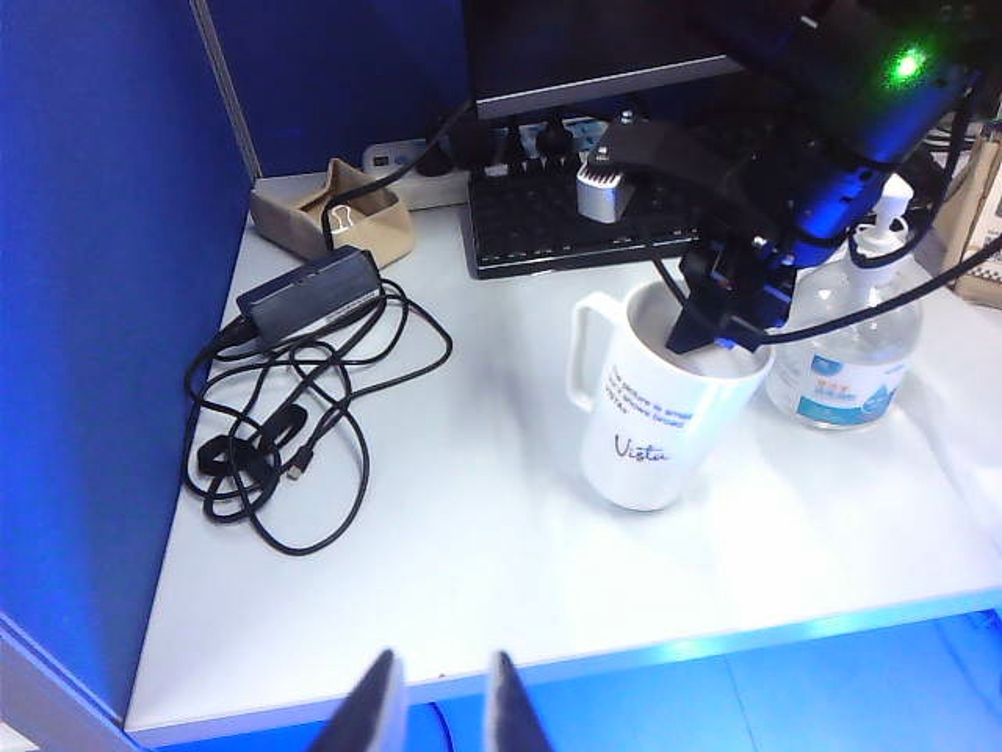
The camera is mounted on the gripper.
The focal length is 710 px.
Suppose the white power strip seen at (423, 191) was accidentally set down in the white ceramic cup's spot. To return it, should it go right or left in this view?
Left
Bucketing x into two bins where bin 0 is the left half, which does the white ceramic cup fall in, column 0 or column 1?
Column 1
For which would a laser rangefinder at the camera measure a shorter light flight time: the grey power adapter brick seen at (329, 289) or the white ceramic cup?
The white ceramic cup
Suppose a leash fixed at the camera lets a toy go as far as the white ceramic cup at most. Could the toy get to the grey power adapter brick seen at (329, 289)?
No
